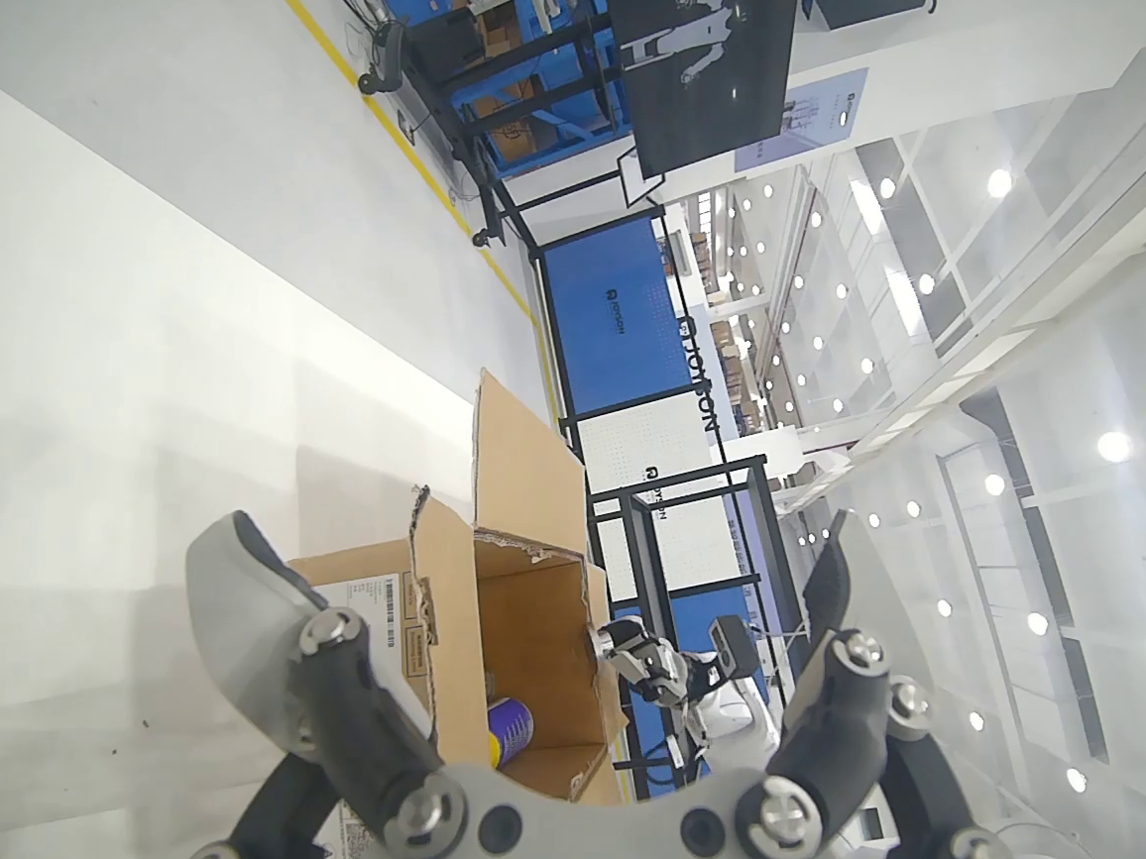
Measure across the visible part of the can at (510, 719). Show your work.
Actual span ≈ 6.2 cm
Edge pixels: (509, 697), (513, 756)
Span in the image = √((513 − 509)² + (756 − 697)²) = 59 px
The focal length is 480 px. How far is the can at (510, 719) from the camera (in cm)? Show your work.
Distance from the camera = focal length × actual span / span in the image = 480 × 6.2 / 59 = 50.4 cm
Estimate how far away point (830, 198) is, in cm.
499.3
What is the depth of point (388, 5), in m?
2.165
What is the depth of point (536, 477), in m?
0.455
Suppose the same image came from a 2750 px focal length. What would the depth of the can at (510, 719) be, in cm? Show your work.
Distance from the camera = focal length × actual span / span in the image = 2750 × 6.2 / 59 = 289.0 cm
